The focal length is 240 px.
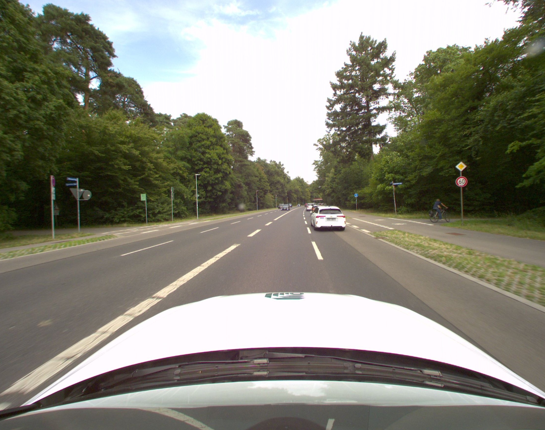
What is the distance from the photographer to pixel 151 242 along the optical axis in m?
10.2

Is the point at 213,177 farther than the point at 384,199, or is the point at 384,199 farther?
the point at 213,177

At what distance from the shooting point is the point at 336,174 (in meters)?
58.6

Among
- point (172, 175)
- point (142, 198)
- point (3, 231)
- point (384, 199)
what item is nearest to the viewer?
point (3, 231)

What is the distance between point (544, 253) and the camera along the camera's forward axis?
645cm

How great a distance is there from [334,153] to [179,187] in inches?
913

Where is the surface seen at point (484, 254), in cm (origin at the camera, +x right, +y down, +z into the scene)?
(613, 111, 673)

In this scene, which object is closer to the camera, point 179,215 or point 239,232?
point 239,232

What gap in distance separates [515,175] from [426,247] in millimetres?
21728

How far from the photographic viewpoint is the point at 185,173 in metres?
32.5

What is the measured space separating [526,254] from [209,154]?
33831mm

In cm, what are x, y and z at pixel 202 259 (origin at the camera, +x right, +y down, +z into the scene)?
(-194, 123, 678)

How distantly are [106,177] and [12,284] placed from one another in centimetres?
2258

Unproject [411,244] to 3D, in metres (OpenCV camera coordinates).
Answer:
(5.15, 1.05, 8.67)

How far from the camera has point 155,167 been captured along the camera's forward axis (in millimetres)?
26153

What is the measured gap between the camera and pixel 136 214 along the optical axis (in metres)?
23.3

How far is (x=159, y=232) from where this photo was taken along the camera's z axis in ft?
45.6

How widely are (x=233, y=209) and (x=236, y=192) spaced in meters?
3.92

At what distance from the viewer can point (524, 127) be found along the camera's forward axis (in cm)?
1073

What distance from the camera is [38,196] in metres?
21.4

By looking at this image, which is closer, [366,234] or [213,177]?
[366,234]

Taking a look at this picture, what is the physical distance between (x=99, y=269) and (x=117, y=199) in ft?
69.1

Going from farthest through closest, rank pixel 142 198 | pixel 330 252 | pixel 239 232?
pixel 142 198
pixel 239 232
pixel 330 252
